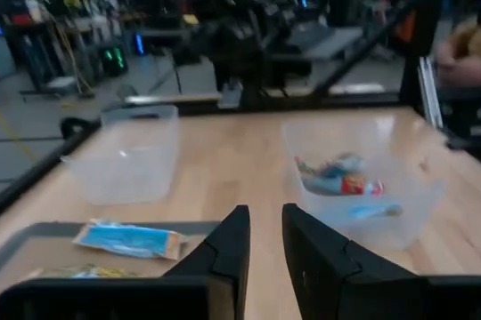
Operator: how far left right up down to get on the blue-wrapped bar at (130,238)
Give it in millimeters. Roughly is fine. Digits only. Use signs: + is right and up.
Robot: (-138, -147)
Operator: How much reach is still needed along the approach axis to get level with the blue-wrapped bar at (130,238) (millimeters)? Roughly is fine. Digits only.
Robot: 194
